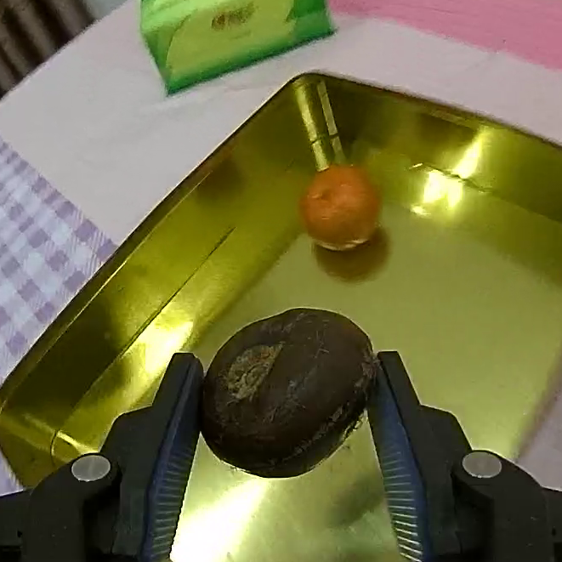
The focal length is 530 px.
### Can I get the width of the dark fruit at (286, 386) in m? Leave out the unit.
0.032

### distance from camera to the dark fruit at (286, 386) in m? Leave out the unit.
0.098

